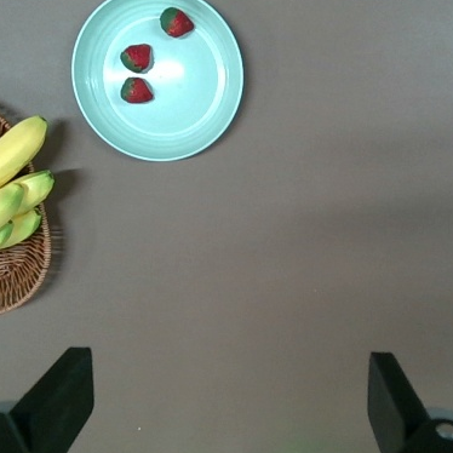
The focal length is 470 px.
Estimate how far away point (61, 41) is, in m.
0.556
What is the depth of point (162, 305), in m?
0.633
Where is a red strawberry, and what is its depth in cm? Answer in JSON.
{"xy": [175, 22], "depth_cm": 52.6}
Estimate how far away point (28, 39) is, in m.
0.554
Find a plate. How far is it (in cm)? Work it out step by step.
Position in the image: (193, 76)
Edges: (72, 73), (242, 73)
Size in pixels = 242 - 72 = 170 px
True size ≈ 19.8 cm
Distance = focal length × true size / size in pixels = 470 × 19.8 / 170 = 54.7 cm
